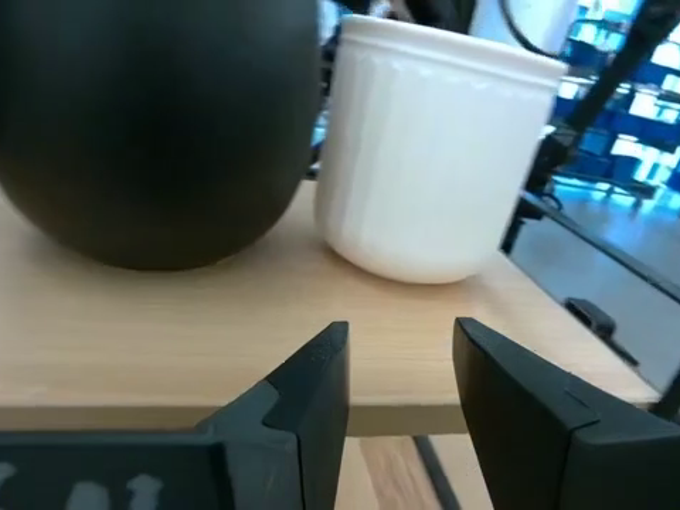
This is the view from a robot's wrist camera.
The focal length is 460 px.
<question>How much more distant from the viewpoint is the white mug seen at [438, 157] than the black mug seen at [142, 129]? No need to be exact. Tell me briefly.</question>
<answer>Approximately 4 cm.</answer>
<question>How much more distant from the viewpoint is the spot at pixel [641, 149] than the spot at pixel [310, 344]? No need to be exact. Tell me briefly.</question>
<answer>Approximately 403 cm.</answer>
<question>How much more distant from the viewpoint is the spot at pixel [602, 272] than the spot at pixel [489, 218]? No need to be exact. Tell me briefly.</question>
<answer>Approximately 268 cm.</answer>
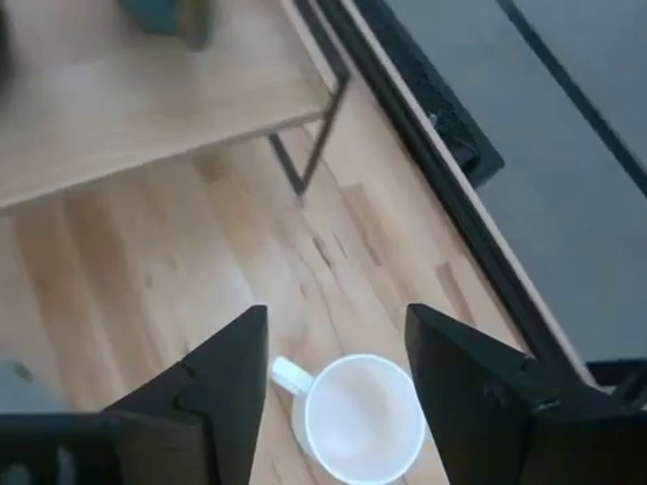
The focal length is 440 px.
<question>How much more distant from the viewpoint is the small white mug seen at [361, 416] than the spot at pixel [162, 101]? No need to be exact. Tell me briefly.</question>
<answer>Approximately 6 cm.</answer>
<question>How much more distant from the viewpoint is the spot at pixel [217, 46] than the spot at pixel [80, 140]? No need to be exact. Tell me briefly.</question>
<answer>Approximately 5 cm.</answer>
<question>How much more distant from the viewpoint is the spot at pixel [128, 341] than the shelf seen at [80, 123]? No need to be exact. Tell me briefly.</question>
<answer>Approximately 10 cm.</answer>
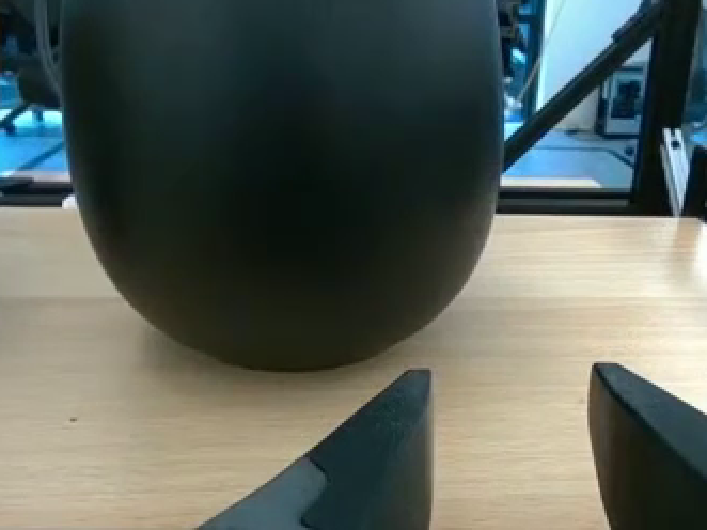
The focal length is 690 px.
<question>How much more distant from the viewpoint is the spot at pixel [483, 330] than the black mug seen at [285, 120]? No need to be exact. Tell me briefly.</question>
<answer>Approximately 7 cm.</answer>
<question>How much more distant from the viewpoint is the spot at pixel [616, 306] than the spot at pixel [582, 479]? No need to be exact. Tell me briefly.</question>
<answer>Approximately 8 cm.</answer>
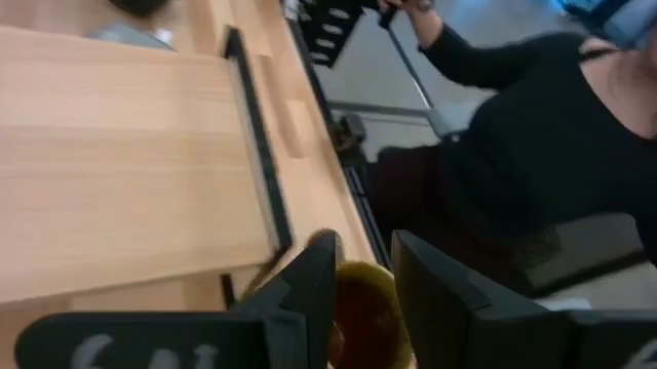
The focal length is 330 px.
<question>How much more distant from the viewpoint is the spot at pixel [255, 180] than the spot at pixel [83, 185]? No need to be exact. Tell me briefly.</question>
<answer>Approximately 5 cm.</answer>
<question>How much more distant from the viewpoint is the spot at pixel [224, 70] than the spot at pixel [82, 159]? No need to be exact. Tell me briefly.</question>
<answer>Approximately 10 cm.</answer>
